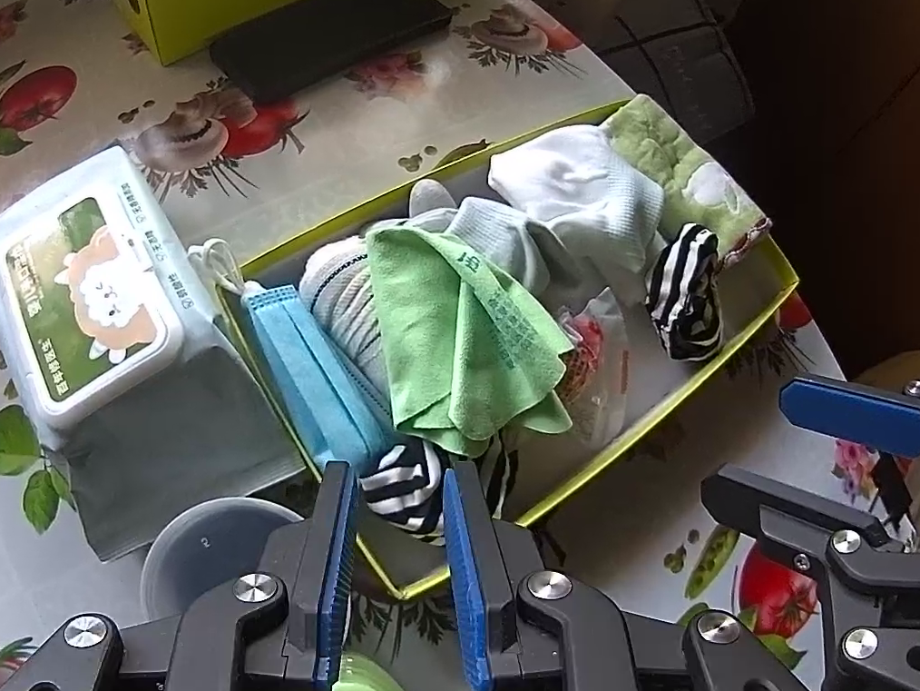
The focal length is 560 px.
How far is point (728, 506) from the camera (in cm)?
12.9
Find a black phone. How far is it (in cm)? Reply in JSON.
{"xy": [315, 37], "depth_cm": 33.3}
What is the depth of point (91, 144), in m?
0.296
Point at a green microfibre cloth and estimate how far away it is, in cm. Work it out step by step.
Pixel: (471, 349)
Endpoints: (459, 241), (491, 436)
Apparent span = √((491 - 459)² + (436 - 241)²) = 198 px
Actual span ≈ 7.3 cm
Distance = focal length · actual span / apparent span = 560 · 7.3 / 198 = 20.6 cm
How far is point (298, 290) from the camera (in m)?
0.244
